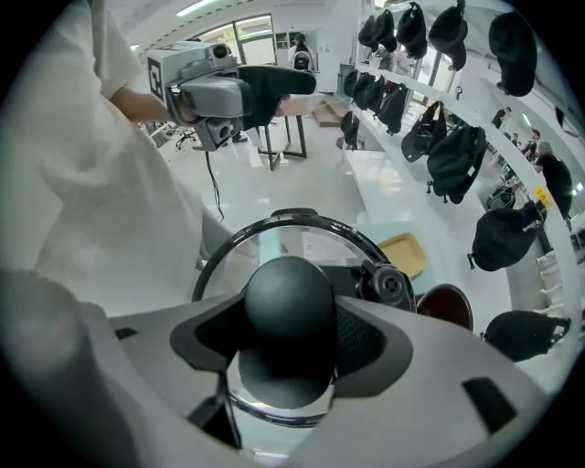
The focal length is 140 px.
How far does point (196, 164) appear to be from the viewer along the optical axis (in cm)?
179.4

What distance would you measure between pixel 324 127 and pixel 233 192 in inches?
72.32

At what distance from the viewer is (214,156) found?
6.114 feet

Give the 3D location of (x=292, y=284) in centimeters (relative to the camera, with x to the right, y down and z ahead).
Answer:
(0.1, 4.0, 9.6)

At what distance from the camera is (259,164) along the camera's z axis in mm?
1604

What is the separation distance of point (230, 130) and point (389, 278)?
0.867 ft

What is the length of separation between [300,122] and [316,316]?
161.9 cm

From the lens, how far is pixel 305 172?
1467 mm

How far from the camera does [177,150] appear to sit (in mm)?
2199

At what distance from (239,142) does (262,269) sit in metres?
2.515

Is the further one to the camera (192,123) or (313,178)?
(313,178)

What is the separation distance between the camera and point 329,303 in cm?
9.3

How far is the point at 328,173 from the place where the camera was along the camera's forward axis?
1435 millimetres

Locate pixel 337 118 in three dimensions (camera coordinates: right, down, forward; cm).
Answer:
(80.5, -190.8, 191.7)

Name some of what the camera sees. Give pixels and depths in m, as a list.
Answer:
- lid knob (288, 297): 0.092 m

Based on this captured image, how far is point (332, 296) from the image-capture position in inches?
3.77

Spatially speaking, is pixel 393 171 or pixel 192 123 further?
pixel 393 171

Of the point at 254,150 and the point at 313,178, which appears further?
the point at 254,150
